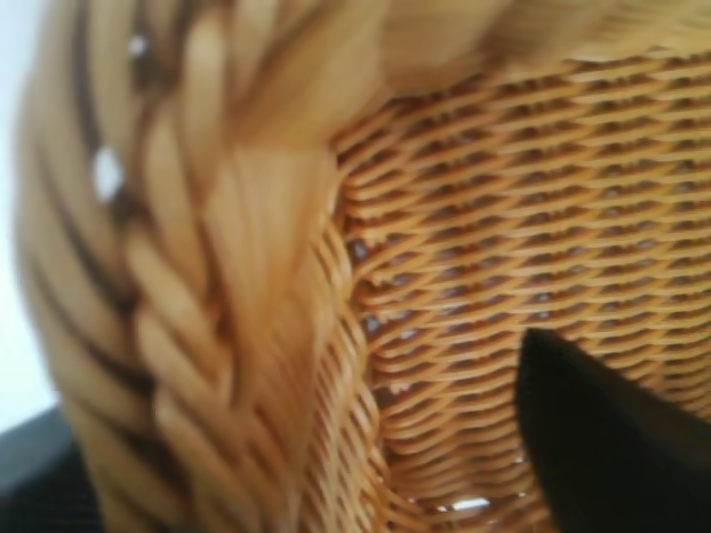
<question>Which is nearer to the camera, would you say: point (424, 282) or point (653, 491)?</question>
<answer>point (653, 491)</answer>
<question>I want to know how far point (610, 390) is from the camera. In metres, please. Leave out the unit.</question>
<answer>0.091</answer>
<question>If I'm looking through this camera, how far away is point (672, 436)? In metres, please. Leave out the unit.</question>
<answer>0.076</answer>
